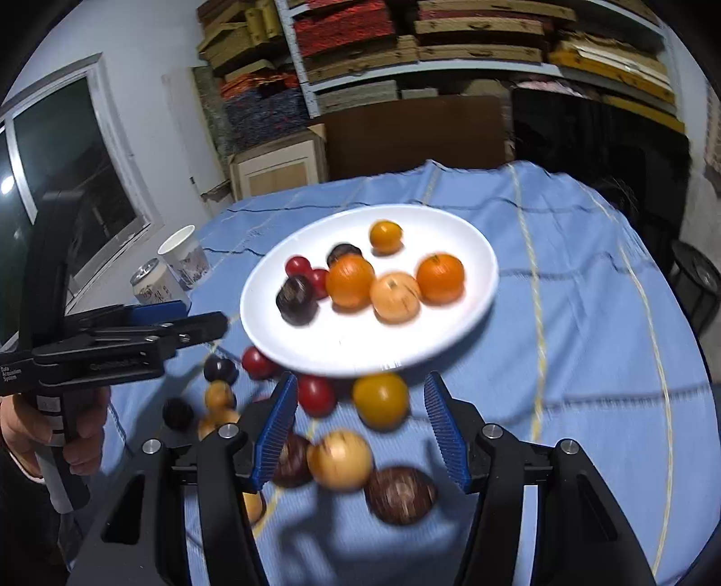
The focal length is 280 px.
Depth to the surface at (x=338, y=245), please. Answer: Its depth is about 30.7 centimeters.
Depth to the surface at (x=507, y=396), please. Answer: Its depth is about 16.9 centimeters.
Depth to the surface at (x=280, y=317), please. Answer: Its depth is about 27.4 centimeters.
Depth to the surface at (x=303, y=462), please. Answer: Its depth is about 15.4 centimeters.
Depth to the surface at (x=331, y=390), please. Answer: Its depth is about 19.1 centimeters.
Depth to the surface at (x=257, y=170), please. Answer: Its depth is about 131.6 centimeters.
